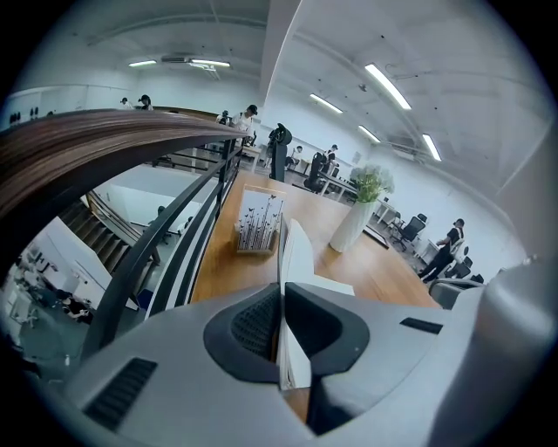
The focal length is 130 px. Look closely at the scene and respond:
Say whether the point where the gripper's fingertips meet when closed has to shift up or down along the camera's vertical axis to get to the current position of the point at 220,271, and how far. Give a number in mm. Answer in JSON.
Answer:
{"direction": "down", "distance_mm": 39}

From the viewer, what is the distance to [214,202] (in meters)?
1.017

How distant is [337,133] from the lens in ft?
16.250

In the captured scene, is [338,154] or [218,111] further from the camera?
[338,154]

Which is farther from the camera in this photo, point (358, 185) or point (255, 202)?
point (358, 185)

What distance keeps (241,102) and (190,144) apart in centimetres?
538.9

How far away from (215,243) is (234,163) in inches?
82.54

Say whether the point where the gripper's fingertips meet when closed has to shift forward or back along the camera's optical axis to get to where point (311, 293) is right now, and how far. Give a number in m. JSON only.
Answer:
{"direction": "back", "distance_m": 0.023}

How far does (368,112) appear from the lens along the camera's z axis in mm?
3456

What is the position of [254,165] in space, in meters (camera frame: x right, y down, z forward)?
(-0.526, -1.147, 2.565)

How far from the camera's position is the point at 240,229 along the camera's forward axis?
10.13 inches

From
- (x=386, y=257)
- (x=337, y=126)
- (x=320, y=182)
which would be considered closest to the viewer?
(x=386, y=257)

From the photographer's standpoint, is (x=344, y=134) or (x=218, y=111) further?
(x=344, y=134)

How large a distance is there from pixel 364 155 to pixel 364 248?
23.438 ft

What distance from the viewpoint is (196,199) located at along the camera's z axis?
2.179m

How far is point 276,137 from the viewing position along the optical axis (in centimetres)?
103.5

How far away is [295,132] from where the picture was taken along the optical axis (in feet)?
15.796

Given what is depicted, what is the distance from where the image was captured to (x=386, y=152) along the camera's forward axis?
473.3 cm

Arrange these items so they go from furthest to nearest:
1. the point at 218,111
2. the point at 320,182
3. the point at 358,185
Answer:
the point at 218,111
the point at 320,182
the point at 358,185

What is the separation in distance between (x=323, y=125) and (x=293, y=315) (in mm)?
6521

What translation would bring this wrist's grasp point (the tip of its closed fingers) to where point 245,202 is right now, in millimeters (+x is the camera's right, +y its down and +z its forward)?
(-72, -89, 131)

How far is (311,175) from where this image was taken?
2.948 meters

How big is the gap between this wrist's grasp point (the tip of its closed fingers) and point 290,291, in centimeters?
1.4

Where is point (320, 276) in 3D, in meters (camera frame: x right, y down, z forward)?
(0.101, 0.137, 0.308)

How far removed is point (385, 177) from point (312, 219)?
337mm

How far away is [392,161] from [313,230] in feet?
22.618

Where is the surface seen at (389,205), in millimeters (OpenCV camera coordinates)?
(4332, -622, 4342)
